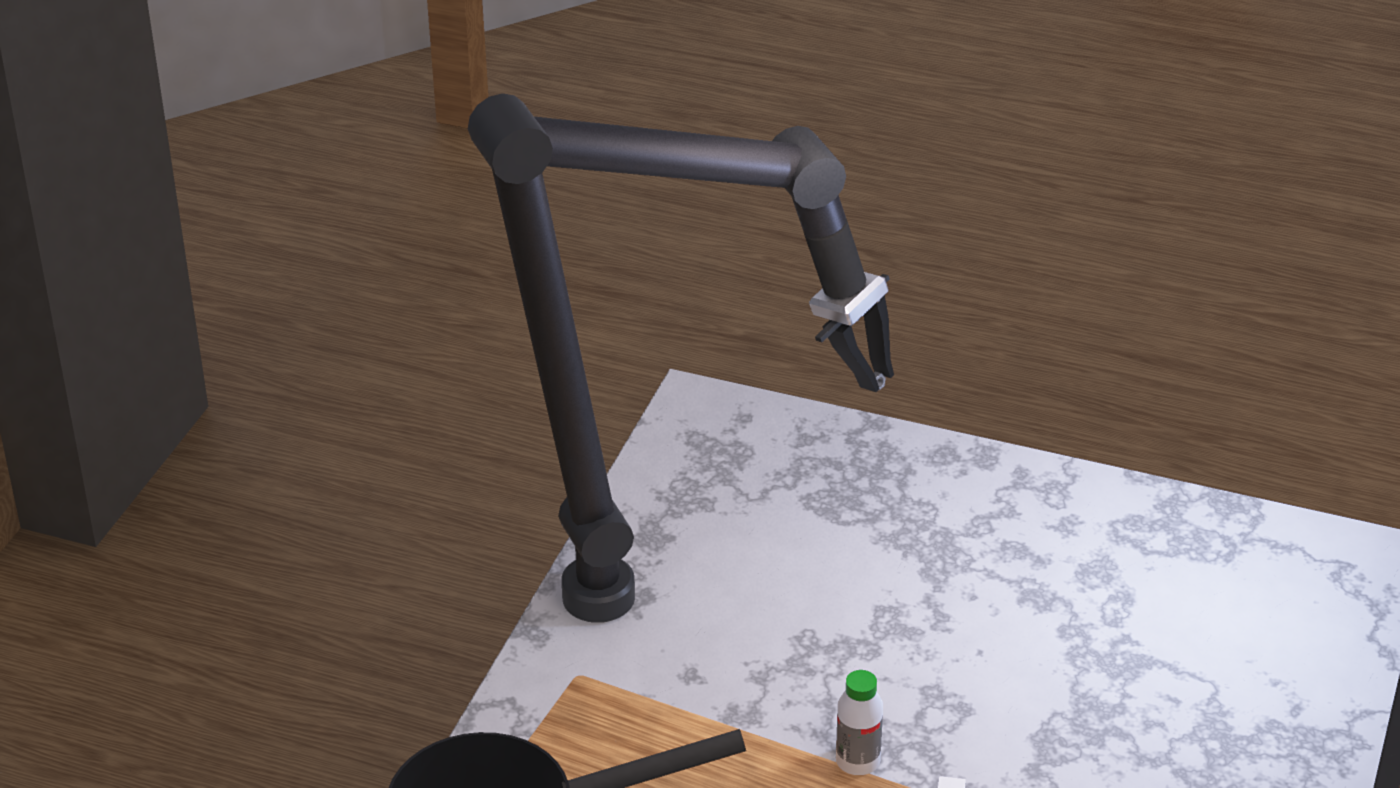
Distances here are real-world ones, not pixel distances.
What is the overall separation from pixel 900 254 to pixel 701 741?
2129 millimetres

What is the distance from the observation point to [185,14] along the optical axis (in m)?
4.791

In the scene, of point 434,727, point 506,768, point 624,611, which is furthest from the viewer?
point 434,727

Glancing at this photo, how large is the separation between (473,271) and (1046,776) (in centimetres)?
208.4

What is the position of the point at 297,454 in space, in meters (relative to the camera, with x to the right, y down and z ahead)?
(-0.613, 0.092, 4.158)

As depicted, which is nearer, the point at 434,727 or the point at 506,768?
the point at 506,768

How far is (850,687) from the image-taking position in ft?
8.529

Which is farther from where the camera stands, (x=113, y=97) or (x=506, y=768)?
(x=113, y=97)

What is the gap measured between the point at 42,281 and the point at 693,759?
1.544 metres

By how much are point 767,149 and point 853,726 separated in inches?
22.06

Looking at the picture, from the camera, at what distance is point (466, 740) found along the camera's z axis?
8.441 ft

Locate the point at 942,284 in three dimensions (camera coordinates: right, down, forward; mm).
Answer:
(399, -180, 4491)

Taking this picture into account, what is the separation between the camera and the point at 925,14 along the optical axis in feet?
16.947

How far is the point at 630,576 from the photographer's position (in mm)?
2831

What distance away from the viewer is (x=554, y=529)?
4.020m

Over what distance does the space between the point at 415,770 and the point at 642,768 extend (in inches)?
8.54

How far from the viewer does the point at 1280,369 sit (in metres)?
4.310

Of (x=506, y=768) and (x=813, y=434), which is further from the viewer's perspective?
(x=813, y=434)

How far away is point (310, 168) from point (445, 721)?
4.556 feet

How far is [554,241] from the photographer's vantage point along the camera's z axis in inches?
99.75

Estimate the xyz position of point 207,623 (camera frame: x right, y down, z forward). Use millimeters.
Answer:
(-698, 325, 3867)

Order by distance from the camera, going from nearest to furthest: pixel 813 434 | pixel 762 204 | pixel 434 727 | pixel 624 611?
pixel 624 611, pixel 813 434, pixel 434 727, pixel 762 204

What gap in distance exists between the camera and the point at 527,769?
8.473 ft
